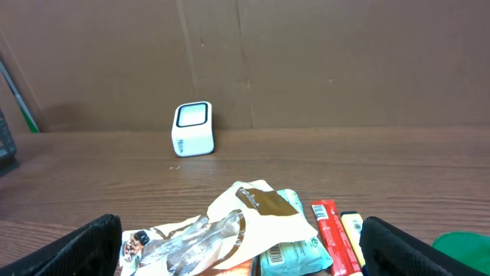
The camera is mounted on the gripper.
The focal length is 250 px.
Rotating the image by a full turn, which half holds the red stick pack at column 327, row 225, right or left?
right

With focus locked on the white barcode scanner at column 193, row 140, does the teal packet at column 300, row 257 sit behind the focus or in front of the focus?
in front of the focus

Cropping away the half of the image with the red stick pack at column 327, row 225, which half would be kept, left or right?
left

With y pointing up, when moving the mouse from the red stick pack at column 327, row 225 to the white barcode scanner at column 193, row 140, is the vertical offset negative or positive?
positive

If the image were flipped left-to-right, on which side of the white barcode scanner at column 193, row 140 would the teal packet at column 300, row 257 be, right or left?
left

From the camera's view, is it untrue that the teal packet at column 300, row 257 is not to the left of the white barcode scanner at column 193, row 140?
no

